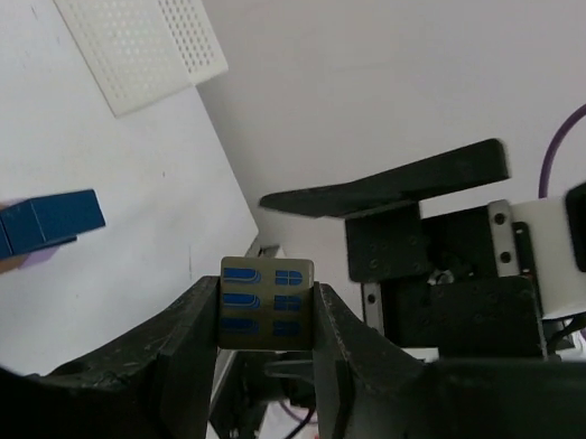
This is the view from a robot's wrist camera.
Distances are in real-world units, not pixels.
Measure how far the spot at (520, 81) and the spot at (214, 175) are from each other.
roughly 46.1 cm
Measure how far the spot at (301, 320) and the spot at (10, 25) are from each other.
roughly 40.0 cm
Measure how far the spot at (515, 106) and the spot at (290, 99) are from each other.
roughly 33.5 cm
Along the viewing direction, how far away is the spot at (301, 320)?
roughly 13.6 cm
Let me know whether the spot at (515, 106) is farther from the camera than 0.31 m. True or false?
true
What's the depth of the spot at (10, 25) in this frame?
roughly 37.9 cm
